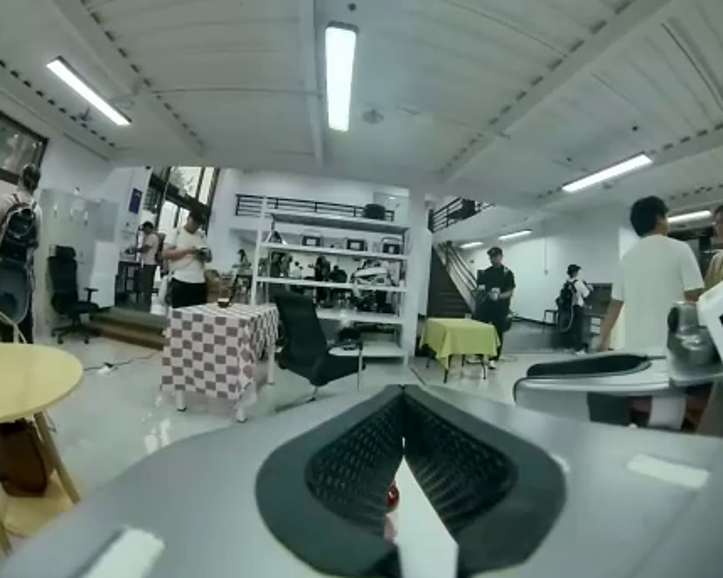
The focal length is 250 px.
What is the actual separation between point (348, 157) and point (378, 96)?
1475 millimetres

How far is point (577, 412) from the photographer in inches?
4.42

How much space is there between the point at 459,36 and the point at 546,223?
4.77 meters

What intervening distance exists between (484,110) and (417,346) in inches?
129.78

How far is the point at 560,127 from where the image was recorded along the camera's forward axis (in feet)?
6.25

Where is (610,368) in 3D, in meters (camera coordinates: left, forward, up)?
(-0.178, 0.131, -0.064)

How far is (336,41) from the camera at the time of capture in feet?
3.83

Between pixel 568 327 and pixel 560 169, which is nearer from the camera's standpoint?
pixel 560 169

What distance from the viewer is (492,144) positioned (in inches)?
90.95

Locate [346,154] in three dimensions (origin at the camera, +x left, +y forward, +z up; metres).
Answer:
(0.267, 3.437, 1.953)

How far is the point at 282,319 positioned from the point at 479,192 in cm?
372.9

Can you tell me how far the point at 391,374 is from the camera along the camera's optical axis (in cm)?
291.8

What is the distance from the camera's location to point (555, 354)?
11.944 feet

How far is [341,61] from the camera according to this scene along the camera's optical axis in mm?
1344

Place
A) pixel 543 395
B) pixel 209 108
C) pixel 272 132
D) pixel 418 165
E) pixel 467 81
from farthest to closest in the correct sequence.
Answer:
pixel 418 165
pixel 272 132
pixel 209 108
pixel 467 81
pixel 543 395

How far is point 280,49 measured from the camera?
1594 mm

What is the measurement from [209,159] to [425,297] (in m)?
4.98

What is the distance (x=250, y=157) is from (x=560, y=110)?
4.12 m

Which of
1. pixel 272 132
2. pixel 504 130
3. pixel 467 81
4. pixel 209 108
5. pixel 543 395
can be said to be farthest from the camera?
pixel 272 132

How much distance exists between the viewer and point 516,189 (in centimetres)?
372.1

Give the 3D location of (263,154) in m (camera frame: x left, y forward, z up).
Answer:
(1.549, 3.548, 2.015)

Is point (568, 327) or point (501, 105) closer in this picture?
point (501, 105)
